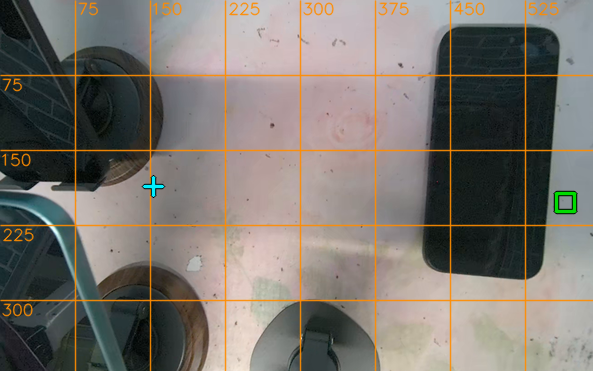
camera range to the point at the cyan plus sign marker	22.7 centimeters
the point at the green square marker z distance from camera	19.6 centimeters
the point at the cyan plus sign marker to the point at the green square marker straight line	27.8 centimeters
